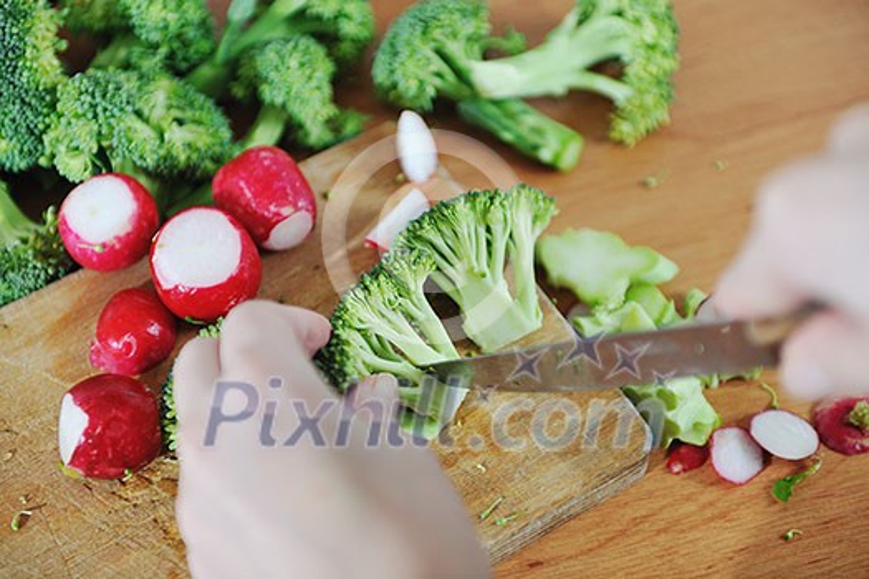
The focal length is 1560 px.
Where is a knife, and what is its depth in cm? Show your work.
Position in the image: (626, 358)
Endpoints: (434, 378), (818, 308)
Size in pixels = √((818 − 434)² + (378 − 308)²) = 390 px
Physical size ≈ 10.5 cm
Depth = focal length × physical size / size in pixels = 1560 × 10.5 / 390 = 42.0 cm
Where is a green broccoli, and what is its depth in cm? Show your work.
Position in the image: (136, 128)
Endpoints: (52, 121), (230, 136)
Size in pixels = √((230 − 52)² + (136 − 121)²) = 179 px
Physical size ≈ 6.2 cm
Depth = focal length × physical size / size in pixels = 1560 × 6.2 / 179 = 54.0 cm
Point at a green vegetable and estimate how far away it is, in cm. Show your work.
Position in the image: (462, 275)
Endpoints: (346, 387), (538, 192)
Size in pixels = √((538 − 346)² + (387 − 192)²) = 274 px
Physical size ≈ 8.8 cm
Depth = focal length × physical size / size in pixels = 1560 × 8.8 / 274 = 50.1 cm
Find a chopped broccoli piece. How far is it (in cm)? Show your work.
Position in the image: (601, 265)
Endpoints: (538, 257), (674, 277)
Size in pixels = √((674 − 538)² + (277 − 257)²) = 137 px
Physical size ≈ 4.6 cm
Depth = focal length × physical size / size in pixels = 1560 × 4.6 / 137 = 52.4 cm
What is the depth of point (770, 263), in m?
0.324
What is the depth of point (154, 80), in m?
0.545
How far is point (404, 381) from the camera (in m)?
0.487
